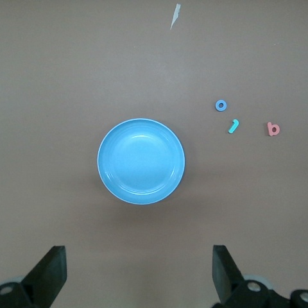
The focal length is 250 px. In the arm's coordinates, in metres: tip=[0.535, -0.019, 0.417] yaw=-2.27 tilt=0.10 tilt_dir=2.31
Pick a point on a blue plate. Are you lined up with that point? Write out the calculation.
Blue plate: pixel (142, 161)
Where the gripper would land: (153, 150)
Error right in the picture ≈ -0.028 m
Error up in the picture ≈ -0.024 m
Picture right, in the arm's axes = (cos(yaw), sin(yaw)) = (cos(-2.27), sin(-2.27)) = (-0.644, -0.765)
Picture up, in the arm's axes = (-sin(yaw), cos(yaw)) = (0.765, -0.644)
Move = error right * picture right + error up * picture up = -0.028 * (-0.644, -0.765) + (-0.024) * (0.765, -0.644) = (0.000, 0.037) m
Goal = tip + move = (0.535, -0.019) + (0.000, 0.037) = (0.535, 0.018) m
Distance to move = sqrt(0.000^2 + 0.037^2) = 0.037 m
Lined up (within 0.02 m)? 0.037 >= 0.02, so no
